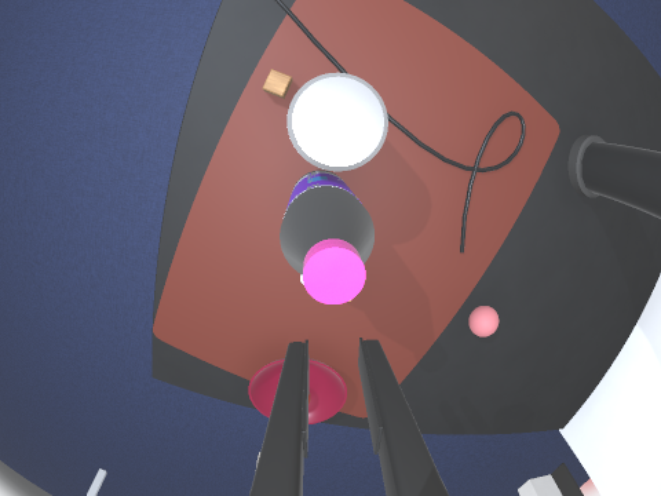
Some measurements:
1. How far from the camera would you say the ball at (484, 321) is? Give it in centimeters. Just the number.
36.6
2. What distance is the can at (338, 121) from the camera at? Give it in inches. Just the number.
8.3
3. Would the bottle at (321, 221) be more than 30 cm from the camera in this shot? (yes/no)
no
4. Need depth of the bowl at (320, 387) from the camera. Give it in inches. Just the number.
16.7
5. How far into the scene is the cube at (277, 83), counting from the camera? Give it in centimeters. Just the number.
27.5
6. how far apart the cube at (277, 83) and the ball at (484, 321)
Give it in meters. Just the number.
0.369
